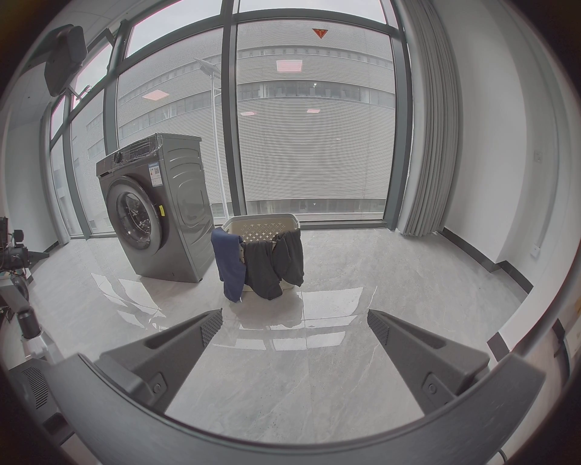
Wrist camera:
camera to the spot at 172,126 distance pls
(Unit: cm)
103.2 centimeters
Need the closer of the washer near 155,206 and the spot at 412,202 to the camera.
The washer near 155,206
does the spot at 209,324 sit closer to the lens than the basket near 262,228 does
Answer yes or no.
Yes
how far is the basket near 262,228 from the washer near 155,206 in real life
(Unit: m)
0.570 meters
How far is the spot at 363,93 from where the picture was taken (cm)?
100.0 centimeters
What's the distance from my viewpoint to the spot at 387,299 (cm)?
71.4 centimeters
